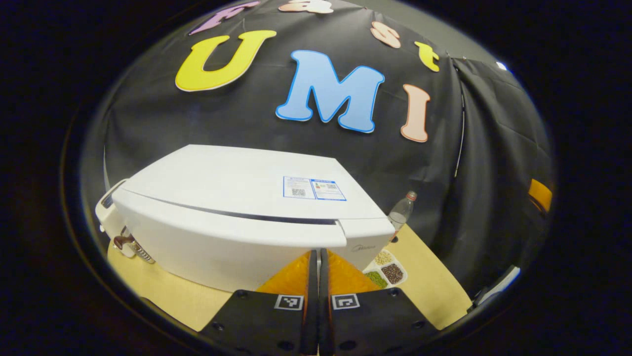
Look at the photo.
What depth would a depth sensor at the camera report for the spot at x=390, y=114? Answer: 0.523 metres
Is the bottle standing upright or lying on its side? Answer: The bottle is standing upright.
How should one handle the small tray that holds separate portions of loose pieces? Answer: It should be kept level and moved slowly so that the loose pieces do not spill or mix.
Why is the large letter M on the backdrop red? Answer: It is blue, not red.
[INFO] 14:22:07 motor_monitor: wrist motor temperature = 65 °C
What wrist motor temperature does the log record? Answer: The log records a wrist motor temperature of 65 °C.
